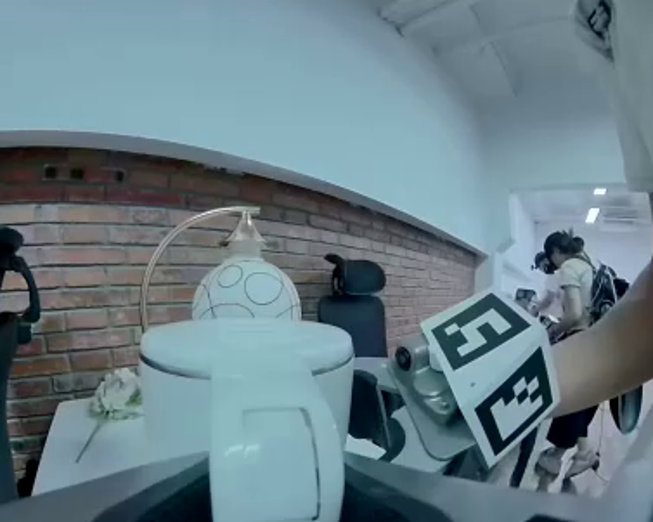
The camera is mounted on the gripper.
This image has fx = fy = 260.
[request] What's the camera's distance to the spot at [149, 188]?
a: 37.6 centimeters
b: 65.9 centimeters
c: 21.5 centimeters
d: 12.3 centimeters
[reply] b
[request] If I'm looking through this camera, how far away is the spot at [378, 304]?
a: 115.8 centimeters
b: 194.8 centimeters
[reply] a
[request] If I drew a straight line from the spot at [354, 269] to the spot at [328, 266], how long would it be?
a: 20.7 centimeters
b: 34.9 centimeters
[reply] a
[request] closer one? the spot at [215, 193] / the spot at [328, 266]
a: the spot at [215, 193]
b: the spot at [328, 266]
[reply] a
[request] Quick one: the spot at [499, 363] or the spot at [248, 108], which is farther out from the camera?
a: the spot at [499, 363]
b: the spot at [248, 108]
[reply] b
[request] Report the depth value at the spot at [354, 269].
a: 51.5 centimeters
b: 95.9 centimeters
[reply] b
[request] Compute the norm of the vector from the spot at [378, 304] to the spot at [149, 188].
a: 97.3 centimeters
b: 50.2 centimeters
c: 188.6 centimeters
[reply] a
